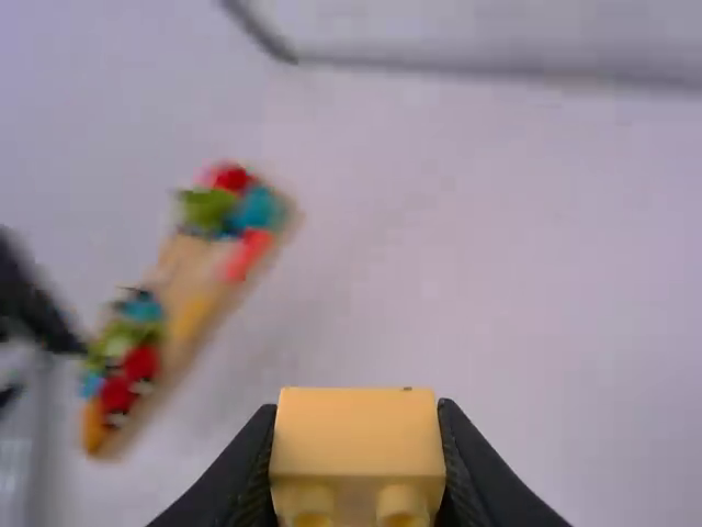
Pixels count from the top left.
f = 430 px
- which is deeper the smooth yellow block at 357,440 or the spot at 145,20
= spot at 145,20
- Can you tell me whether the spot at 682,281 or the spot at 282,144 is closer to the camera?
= spot at 682,281
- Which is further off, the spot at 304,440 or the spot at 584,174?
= spot at 584,174
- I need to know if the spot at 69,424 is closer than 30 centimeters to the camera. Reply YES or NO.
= NO
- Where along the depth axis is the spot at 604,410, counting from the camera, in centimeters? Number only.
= 21.7
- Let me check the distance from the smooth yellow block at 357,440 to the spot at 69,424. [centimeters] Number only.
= 70.9
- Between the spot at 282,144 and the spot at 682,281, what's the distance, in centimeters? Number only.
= 55.5
